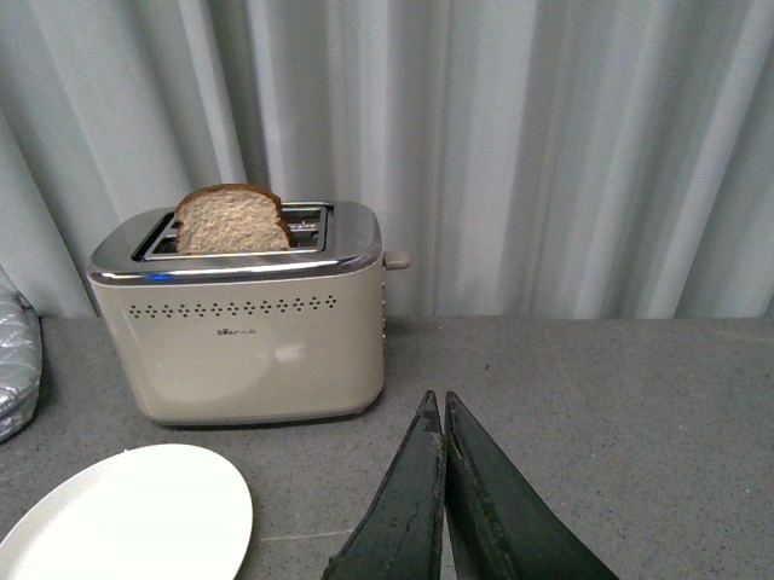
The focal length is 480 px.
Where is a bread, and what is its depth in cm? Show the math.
Pixel: (230, 218)
Edges: (175, 219), (281, 217)
Size in pixels = sqrt((281 - 175)^2 + (219 - 217)^2) = 106 px
Real size ≈ 9.1 cm
Depth = focal length * real size / size in pixels = 480 * 9.1 / 106 = 41.2 cm
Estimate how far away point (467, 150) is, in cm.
57.3
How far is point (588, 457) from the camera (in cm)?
44.2
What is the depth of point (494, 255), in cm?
61.3
